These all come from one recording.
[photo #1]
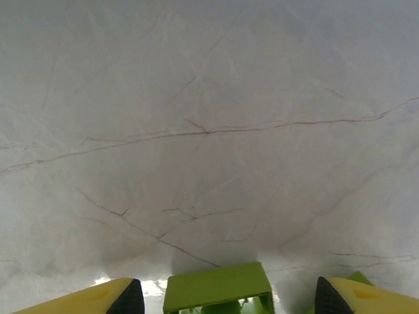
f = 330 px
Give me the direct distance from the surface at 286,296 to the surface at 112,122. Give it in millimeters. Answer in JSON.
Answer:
{"estimate_mm": 86}
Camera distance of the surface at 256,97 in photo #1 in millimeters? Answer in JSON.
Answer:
{"estimate_mm": 107}
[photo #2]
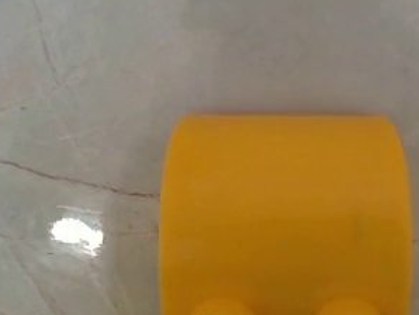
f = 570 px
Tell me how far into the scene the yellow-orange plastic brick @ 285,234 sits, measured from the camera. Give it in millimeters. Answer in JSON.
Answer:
{"estimate_mm": 68}
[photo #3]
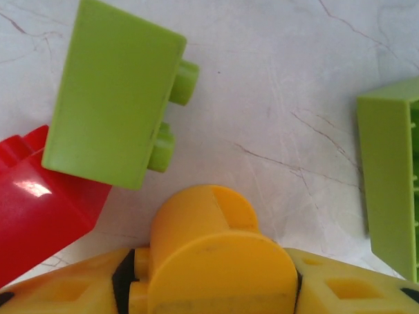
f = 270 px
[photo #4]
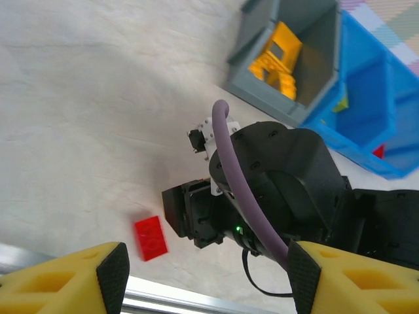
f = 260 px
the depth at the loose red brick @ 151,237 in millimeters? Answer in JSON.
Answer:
{"estimate_mm": 310}
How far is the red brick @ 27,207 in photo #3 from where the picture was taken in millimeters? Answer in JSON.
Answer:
{"estimate_mm": 51}
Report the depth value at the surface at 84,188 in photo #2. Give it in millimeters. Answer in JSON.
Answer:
{"estimate_mm": 94}
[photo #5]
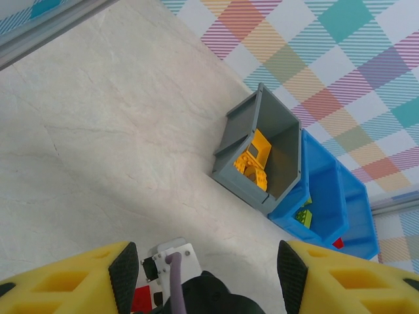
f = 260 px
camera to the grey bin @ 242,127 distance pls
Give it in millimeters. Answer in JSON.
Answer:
{"estimate_mm": 537}
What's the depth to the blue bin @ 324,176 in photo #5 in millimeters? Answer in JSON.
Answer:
{"estimate_mm": 692}
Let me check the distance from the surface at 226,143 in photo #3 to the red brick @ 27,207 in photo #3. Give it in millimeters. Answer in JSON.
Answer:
{"estimate_mm": 58}
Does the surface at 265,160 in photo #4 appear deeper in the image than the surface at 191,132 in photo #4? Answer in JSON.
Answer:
{"estimate": false}
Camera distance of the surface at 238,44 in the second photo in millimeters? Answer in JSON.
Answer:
{"estimate_mm": 85}
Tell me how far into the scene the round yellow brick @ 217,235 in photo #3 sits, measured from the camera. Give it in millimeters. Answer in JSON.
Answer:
{"estimate_mm": 61}
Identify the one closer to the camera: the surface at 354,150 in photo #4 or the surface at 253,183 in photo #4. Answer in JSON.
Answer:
{"estimate": "surface at 253,183 in photo #4"}
